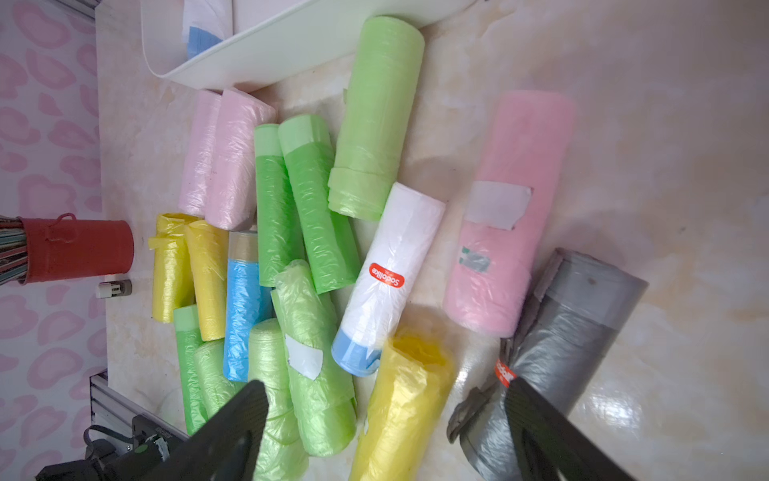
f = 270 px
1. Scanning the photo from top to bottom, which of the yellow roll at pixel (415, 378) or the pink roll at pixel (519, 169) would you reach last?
the yellow roll
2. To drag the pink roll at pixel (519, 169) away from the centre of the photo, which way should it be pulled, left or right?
right
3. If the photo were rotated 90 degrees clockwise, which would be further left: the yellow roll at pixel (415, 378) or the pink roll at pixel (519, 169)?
the yellow roll
